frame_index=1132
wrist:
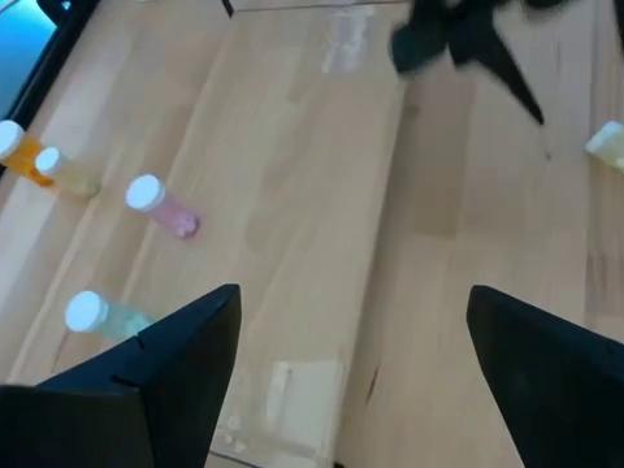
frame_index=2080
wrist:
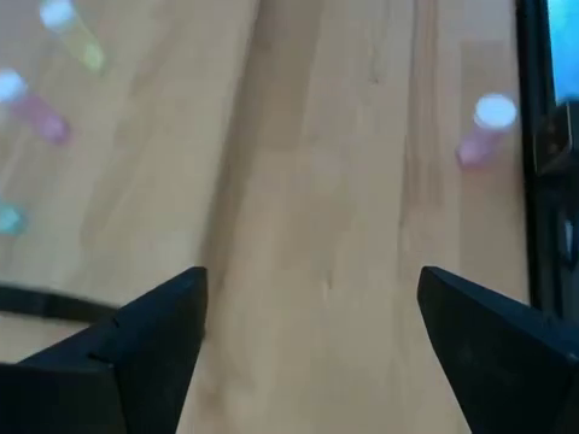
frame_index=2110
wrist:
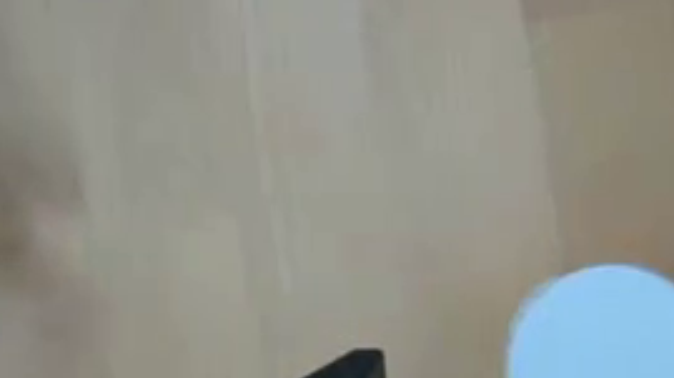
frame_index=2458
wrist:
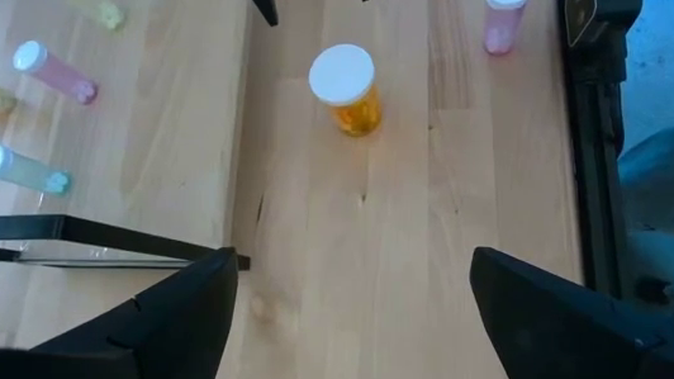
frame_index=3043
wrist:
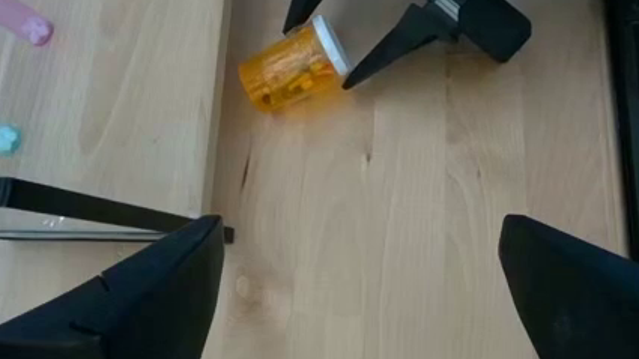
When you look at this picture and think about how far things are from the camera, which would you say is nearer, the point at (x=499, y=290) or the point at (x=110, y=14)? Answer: the point at (x=499, y=290)
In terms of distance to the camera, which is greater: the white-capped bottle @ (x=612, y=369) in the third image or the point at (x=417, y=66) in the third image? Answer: the point at (x=417, y=66) in the third image
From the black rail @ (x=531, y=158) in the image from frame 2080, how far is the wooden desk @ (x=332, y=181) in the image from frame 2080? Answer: 6.6 in
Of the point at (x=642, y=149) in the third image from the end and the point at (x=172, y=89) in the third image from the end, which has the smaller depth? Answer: the point at (x=642, y=149) in the third image from the end
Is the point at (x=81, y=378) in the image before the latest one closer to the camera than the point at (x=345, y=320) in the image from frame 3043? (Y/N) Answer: Y
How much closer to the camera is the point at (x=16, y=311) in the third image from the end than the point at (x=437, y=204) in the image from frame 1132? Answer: 3.1 in
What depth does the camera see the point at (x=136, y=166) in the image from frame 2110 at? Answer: 10.6 in
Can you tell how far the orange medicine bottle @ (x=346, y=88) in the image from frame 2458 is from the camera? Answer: 11.1 in
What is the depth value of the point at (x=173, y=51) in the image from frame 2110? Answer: 10.5 in
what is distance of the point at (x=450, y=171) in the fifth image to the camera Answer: 12.0 in
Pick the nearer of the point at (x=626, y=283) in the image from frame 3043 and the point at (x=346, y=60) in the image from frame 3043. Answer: the point at (x=626, y=283) in the image from frame 3043
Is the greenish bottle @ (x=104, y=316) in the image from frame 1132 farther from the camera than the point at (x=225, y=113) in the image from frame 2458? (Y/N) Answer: N
